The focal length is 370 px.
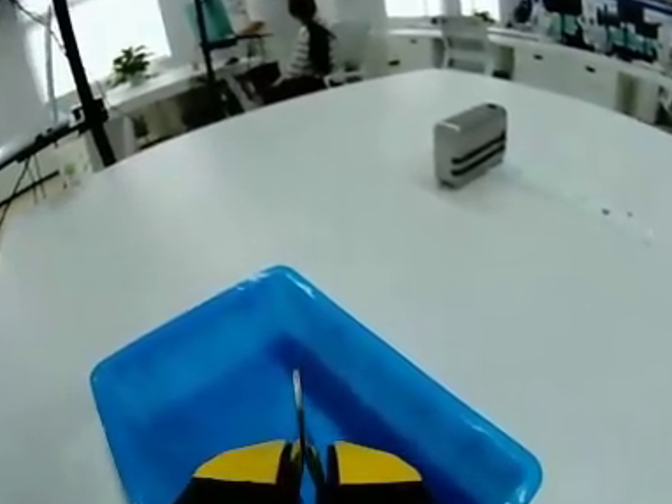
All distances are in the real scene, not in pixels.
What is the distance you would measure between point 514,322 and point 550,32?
5.454 meters

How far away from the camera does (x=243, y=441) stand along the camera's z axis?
6.52 inches

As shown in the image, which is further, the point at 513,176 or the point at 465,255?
the point at 513,176

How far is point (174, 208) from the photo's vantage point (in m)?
0.397

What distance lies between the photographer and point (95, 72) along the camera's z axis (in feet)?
9.971

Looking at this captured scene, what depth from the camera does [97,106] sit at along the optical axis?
67.1 centimetres

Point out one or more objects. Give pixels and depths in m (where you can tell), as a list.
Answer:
- container (185,376): 0.181 m
- tweezers (300,420)

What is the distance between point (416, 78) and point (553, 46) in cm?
197.5

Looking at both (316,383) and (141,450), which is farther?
(316,383)

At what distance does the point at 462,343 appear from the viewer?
20.9 centimetres

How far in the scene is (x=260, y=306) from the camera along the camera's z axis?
0.650ft

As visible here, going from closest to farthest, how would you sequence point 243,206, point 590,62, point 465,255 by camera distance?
point 465,255 < point 243,206 < point 590,62

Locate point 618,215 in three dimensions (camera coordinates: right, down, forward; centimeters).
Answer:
(29.7, -4.1, 30.4)

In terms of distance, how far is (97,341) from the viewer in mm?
233

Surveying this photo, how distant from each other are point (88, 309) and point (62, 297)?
0.170 ft

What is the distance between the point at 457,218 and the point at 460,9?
253.86 inches

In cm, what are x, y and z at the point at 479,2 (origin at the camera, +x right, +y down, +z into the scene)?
(257.7, -429.5, 500.4)

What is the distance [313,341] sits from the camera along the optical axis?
0.193 meters
